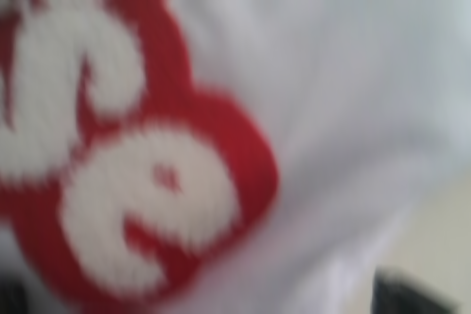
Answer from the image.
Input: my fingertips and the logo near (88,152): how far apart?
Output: 5.2 cm
